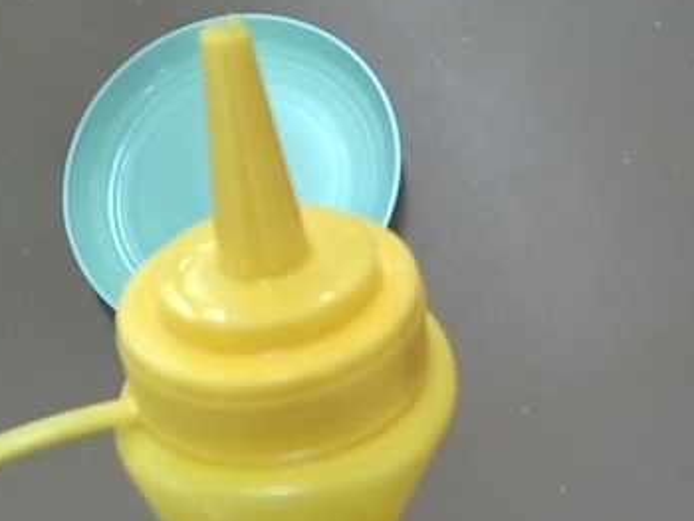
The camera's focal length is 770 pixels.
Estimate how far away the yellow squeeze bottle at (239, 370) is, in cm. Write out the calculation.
True size ≈ 4.3 cm
Endpoints: (118, 333), (442, 433)
Apparent size = √((442 - 118)² + (433 - 333)²) = 339 px
Distance from the camera = focal length · true size / apparent size = 770 · 4.3 / 339 = 9.8 cm
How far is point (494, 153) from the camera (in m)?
0.442
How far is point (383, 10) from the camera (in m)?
0.476
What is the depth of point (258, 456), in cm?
9.3
